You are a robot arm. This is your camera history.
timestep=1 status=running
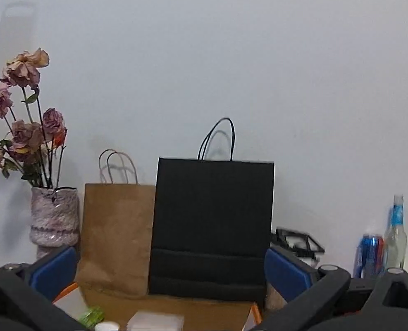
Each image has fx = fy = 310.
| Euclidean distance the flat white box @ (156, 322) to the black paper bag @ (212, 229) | 0.235 m |
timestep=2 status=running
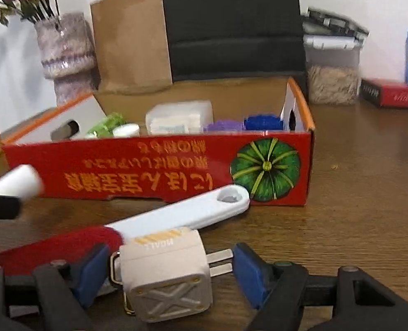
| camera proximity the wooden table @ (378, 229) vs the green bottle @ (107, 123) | The wooden table |
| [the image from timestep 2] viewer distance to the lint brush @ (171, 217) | 0.227 m |
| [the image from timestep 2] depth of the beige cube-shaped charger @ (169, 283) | 0.122 m |
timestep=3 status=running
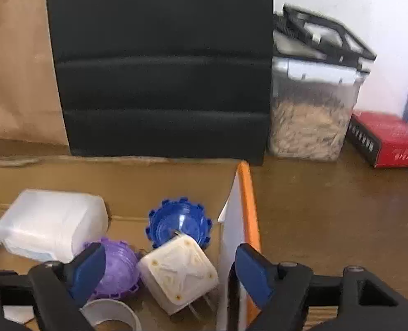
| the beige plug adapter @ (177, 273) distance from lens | 0.189 m |
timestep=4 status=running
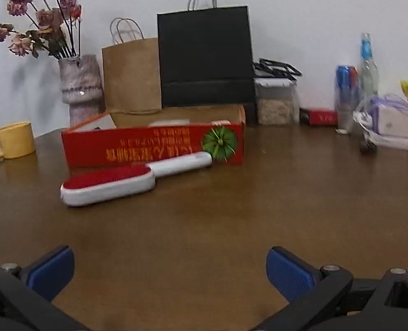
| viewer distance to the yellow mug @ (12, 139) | 0.639 m |
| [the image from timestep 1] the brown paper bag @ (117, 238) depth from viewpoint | 0.696 m |
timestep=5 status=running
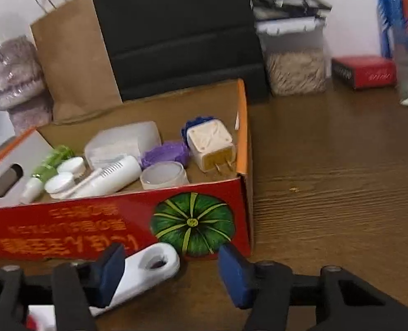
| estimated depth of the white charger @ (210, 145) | 0.314 m |
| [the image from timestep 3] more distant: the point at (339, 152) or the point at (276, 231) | The point at (339, 152) |
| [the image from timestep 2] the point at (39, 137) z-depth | 0.357 m |
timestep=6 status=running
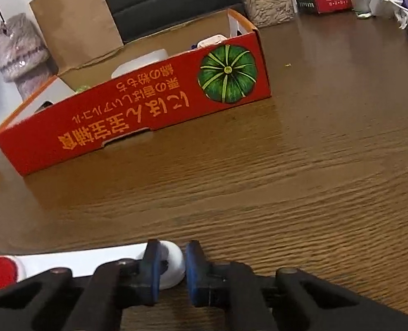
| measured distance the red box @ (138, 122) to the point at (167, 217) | 0.140 m |
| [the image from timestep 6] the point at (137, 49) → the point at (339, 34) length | 0.328 m |
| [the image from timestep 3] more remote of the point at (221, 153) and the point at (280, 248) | The point at (221, 153) |
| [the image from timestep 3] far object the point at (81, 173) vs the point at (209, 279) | The point at (81, 173) |
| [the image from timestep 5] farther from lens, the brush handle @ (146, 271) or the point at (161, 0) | The point at (161, 0) |
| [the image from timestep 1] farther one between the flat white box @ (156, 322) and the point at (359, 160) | The point at (359, 160) |
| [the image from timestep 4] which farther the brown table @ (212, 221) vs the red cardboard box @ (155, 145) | The red cardboard box |
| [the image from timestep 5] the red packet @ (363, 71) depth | 0.433 m |
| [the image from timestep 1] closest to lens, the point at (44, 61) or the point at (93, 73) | The point at (44, 61) |
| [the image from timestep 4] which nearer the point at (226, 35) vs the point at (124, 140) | The point at (124, 140) |
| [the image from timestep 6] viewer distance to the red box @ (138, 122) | 0.313 m |
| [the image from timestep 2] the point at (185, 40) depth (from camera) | 0.544 m |
